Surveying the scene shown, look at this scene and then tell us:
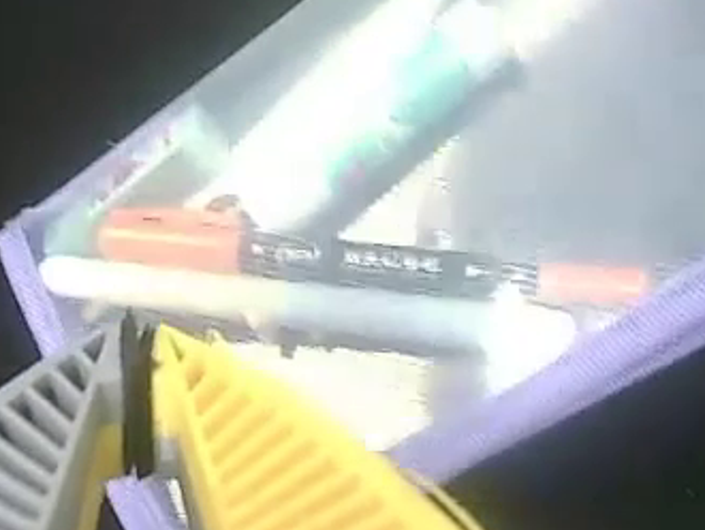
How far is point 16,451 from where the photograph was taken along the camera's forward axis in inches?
4.02

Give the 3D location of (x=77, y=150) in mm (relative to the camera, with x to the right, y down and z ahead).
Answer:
(-93, -38, 320)

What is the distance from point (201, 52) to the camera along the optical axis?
356 mm

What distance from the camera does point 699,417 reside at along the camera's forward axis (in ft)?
1.00

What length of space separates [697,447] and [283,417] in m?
0.22

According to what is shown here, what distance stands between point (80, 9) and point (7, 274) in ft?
0.40

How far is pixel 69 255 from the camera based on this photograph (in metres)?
0.29

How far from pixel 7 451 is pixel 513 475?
205mm

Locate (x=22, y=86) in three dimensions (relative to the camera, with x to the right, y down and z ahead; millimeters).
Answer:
(-117, -63, 332)

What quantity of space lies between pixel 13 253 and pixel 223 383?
191mm

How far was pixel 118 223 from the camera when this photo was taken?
0.982 ft

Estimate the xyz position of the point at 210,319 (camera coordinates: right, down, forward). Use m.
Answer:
(-0.042, 0.016, 0.290)

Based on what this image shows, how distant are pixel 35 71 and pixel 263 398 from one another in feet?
0.84

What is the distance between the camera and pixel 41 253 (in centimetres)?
29.1

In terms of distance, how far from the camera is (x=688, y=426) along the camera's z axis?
0.30 m

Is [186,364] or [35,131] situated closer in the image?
[186,364]

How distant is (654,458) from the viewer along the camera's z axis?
296mm

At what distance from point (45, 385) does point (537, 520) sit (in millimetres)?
192

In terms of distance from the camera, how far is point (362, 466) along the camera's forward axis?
0.10 m
